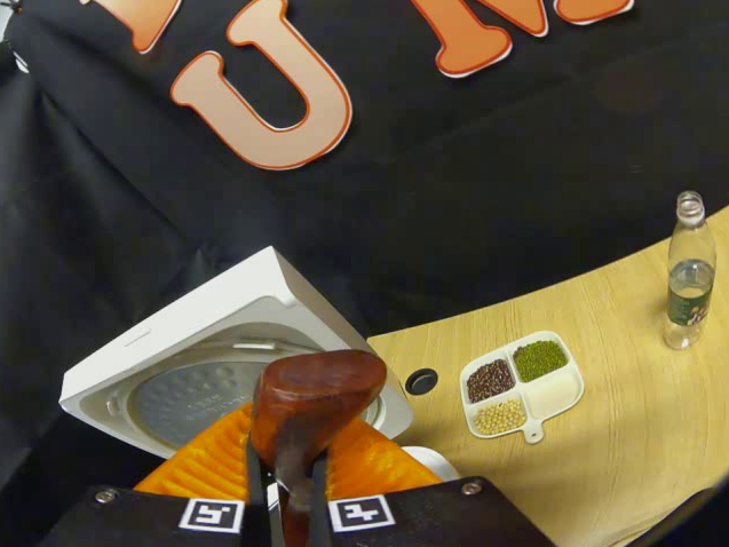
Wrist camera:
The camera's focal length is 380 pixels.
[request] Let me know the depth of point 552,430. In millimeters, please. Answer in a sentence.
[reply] Point 552,430 is at a depth of 387mm.
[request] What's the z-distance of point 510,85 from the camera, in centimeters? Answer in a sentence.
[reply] Looking through the camera, point 510,85 is about 43.7cm away.
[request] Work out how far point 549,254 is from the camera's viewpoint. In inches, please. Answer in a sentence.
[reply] Relative to the camera, point 549,254 sits at a depth of 24.5in.
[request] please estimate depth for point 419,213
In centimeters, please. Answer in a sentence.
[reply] Along the camera's viewing axis, point 419,213 is 62.3cm out.
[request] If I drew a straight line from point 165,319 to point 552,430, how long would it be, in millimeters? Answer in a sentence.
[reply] Point 552,430 lies at a distance from point 165,319 of about 457mm.
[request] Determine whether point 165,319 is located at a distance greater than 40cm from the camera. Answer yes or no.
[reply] No.
